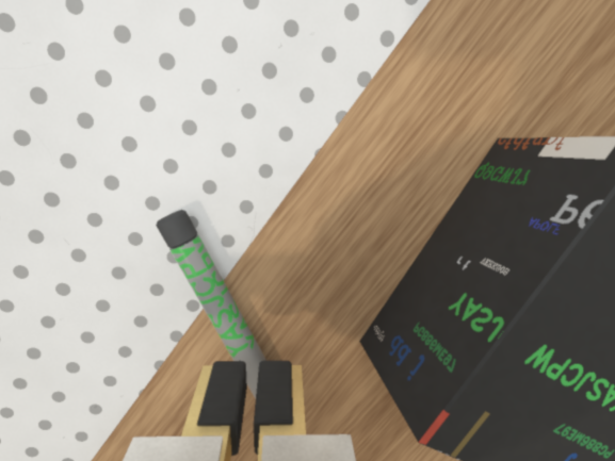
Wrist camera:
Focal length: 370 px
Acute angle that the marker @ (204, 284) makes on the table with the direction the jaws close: 66°
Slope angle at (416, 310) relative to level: 90°
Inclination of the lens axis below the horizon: 74°
